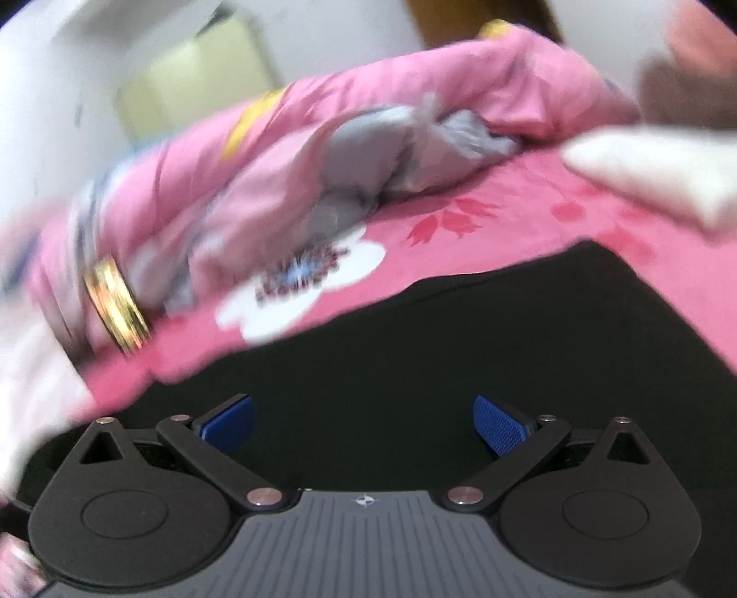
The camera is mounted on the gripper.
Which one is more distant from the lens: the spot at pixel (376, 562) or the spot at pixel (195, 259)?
the spot at pixel (195, 259)
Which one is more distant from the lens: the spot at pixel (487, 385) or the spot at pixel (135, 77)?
the spot at pixel (135, 77)
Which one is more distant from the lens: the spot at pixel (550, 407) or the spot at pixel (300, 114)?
the spot at pixel (300, 114)
